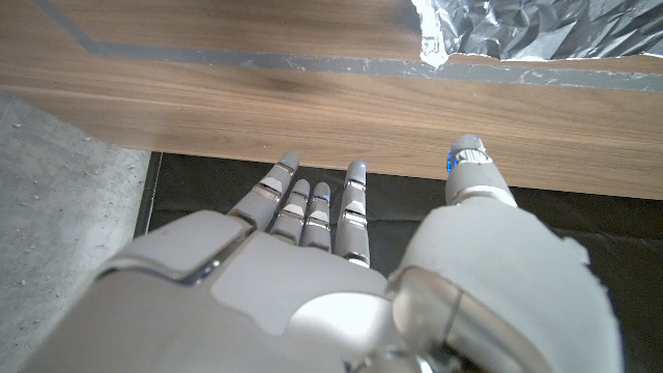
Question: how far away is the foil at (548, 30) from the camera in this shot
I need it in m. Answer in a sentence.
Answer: The z-distance from the camera to the foil at (548, 30) is 0.164 meters.

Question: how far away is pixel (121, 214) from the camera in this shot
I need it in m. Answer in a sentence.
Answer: The z-distance from the camera to pixel (121, 214) is 0.499 meters.

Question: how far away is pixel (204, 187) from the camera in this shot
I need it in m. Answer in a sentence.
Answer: The z-distance from the camera to pixel (204, 187) is 0.482 meters.

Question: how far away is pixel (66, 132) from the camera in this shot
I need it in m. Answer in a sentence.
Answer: The z-distance from the camera to pixel (66, 132) is 0.392 meters.

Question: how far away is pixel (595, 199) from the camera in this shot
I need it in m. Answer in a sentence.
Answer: The z-distance from the camera to pixel (595, 199) is 0.453 meters.

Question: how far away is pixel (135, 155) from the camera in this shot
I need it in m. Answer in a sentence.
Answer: The z-distance from the camera to pixel (135, 155) is 0.510 meters.

